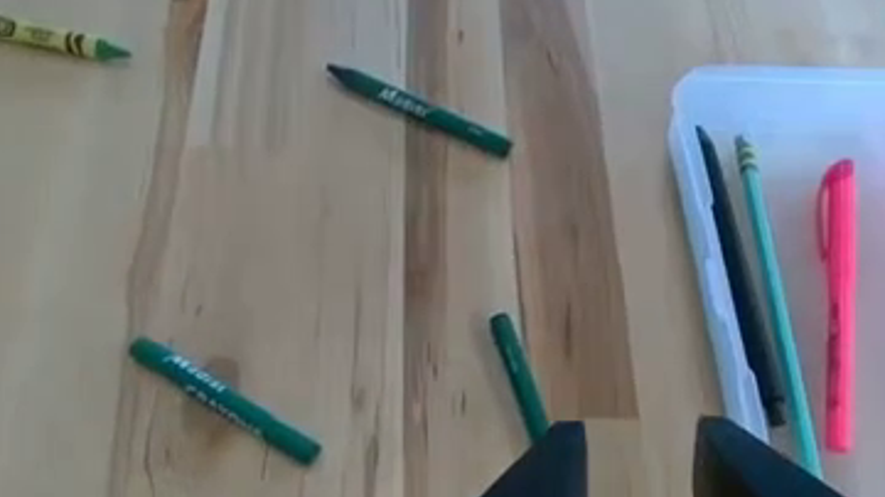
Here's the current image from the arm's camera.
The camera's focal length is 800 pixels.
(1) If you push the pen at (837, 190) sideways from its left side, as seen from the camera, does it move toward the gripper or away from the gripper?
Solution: Away from the gripper
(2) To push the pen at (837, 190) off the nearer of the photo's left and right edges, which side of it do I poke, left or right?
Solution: Left
